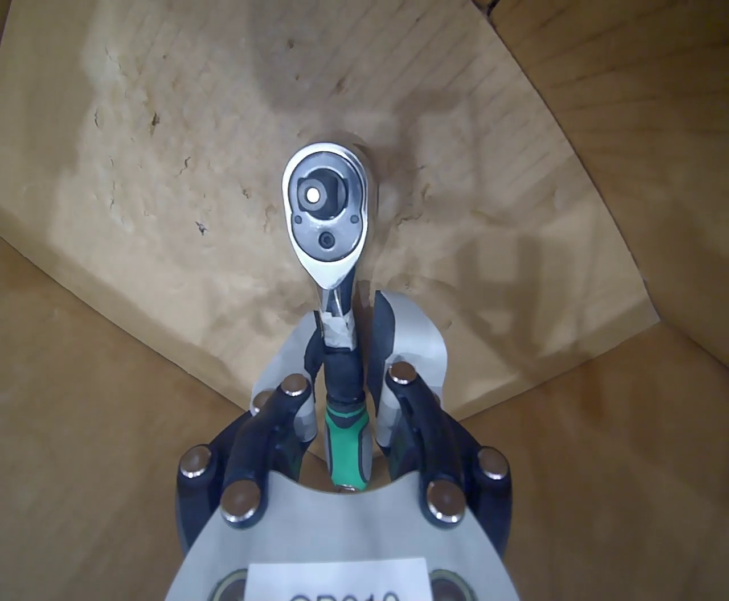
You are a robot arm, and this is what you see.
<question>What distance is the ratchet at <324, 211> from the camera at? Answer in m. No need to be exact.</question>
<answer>0.09</answer>
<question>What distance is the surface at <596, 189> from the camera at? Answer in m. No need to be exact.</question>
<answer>0.10</answer>
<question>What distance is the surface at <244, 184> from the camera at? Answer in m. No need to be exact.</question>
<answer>0.12</answer>
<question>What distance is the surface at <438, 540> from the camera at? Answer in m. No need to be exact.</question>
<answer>0.05</answer>
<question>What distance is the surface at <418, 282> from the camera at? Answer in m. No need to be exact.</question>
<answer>0.13</answer>
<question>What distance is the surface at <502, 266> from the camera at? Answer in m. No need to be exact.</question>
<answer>0.12</answer>
